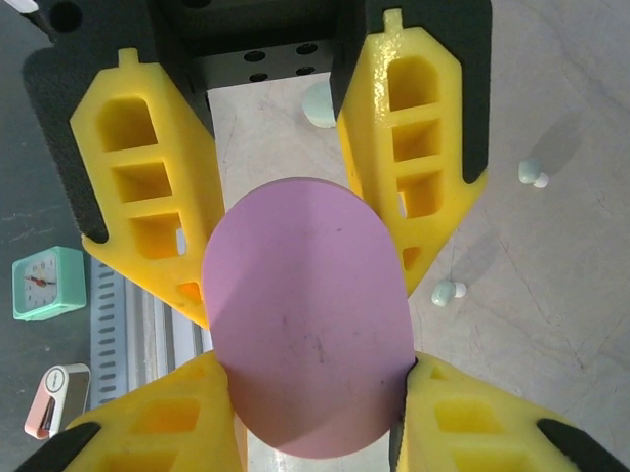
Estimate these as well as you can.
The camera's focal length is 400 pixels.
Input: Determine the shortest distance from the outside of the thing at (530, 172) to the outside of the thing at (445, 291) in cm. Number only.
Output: 9.5
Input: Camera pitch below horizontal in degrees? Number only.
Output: 70
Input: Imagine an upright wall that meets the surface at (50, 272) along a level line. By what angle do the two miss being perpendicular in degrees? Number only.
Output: 7
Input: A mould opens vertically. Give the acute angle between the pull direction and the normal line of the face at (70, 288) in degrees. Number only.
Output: 77
